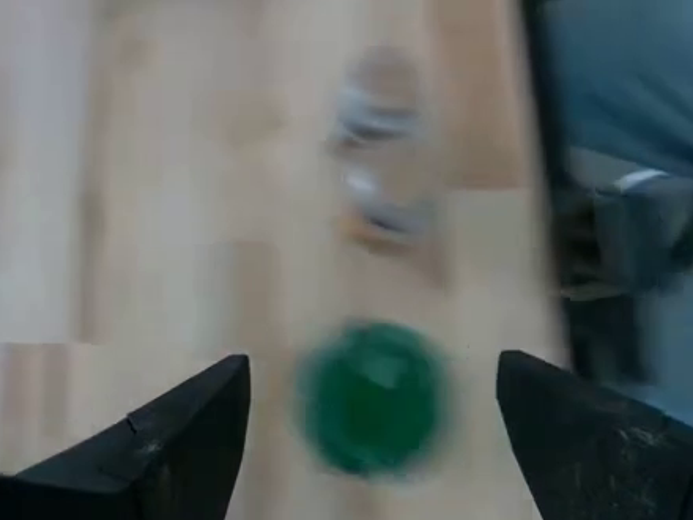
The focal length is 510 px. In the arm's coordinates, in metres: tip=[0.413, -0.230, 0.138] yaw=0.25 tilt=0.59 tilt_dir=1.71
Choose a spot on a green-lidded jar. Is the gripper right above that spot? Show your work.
Green-lidded jar: pixel (372, 374)
Going straight down, the gripper lands at: (349, 380)
Error right in the picture: about 0.007 m
Error up in the picture: about 0.001 m
Picture right, in the arm's axes = (cos(yaw), sin(yaw)) = (cos(0.25), sin(0.25)) = (0.969, 0.247)
Picture up, in the arm's axes = (-sin(yaw), cos(yaw)) = (-0.247, 0.969)
Move = error right * picture right + error up * picture up = 0.007 * (0.969, 0.247) + 0.001 * (-0.247, 0.969) = (0.007, 0.003) m
New position = tip + move = (0.413, -0.230) + (0.007, 0.003) = (0.420, -0.227) m
Distance to move = sqrt(0.007^2 + 0.003^2) = 0.008 m
Lined up (within 0.02 m)? 0.008 < 0.02, so yes
